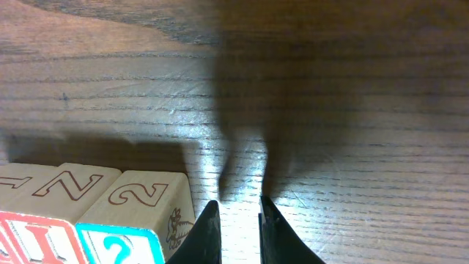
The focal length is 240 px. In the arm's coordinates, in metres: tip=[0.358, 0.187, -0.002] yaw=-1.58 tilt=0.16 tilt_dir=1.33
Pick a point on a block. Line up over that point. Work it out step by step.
Block: at (134, 226)
Where the gripper would land: (234, 205)
Offset right in the image ≈ -0.027 m
Offset up in the image ≈ 0.012 m (measured parallel to the ground, though from here the point appears below the landing spot)
Image right, in the arm's axes = (cos(yaw), sin(yaw)) = (cos(-1.58), sin(-1.58)) = (-0.009, -1.000)
Image up, in the arm's axes = (-sin(yaw), cos(yaw)) = (1.000, -0.009)
Move = offset right * image right + offset up * image up = -0.027 * (-0.009, -1.000) + 0.012 * (1.000, -0.009) = (0.012, 0.027) m
New position = tip + move = (0.358, 0.187) + (0.012, 0.027) = (0.370, 0.214) m
Distance to move = sqrt(0.012^2 + 0.027^2) = 0.030 m
Lined up before the move (within 0.02 m)? 0.030 >= 0.02, so no
